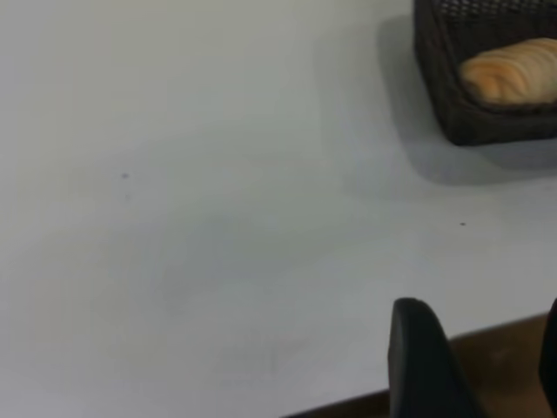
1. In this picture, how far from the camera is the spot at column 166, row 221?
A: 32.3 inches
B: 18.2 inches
B
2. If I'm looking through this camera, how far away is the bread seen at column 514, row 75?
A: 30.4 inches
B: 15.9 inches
B
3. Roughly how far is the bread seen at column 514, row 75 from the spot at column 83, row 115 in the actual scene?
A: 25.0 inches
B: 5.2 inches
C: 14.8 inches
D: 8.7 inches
C
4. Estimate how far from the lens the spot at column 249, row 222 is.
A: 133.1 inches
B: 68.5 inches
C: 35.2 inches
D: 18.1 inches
D
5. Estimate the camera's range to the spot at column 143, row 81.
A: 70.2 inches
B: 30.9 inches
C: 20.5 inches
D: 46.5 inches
C
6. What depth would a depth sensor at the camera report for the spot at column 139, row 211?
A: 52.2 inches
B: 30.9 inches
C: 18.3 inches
C
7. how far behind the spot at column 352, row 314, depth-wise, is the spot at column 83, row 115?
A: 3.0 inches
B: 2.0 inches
A
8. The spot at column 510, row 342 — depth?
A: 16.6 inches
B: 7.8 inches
A
